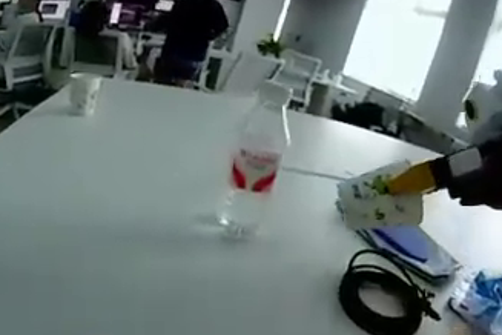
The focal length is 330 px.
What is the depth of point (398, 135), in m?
2.919
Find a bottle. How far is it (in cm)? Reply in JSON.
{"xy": [261, 143], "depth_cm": 31.9}
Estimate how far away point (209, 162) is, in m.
0.543
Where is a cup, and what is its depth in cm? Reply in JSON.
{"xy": [85, 86], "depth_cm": 55.8}
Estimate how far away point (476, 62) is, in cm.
230.3
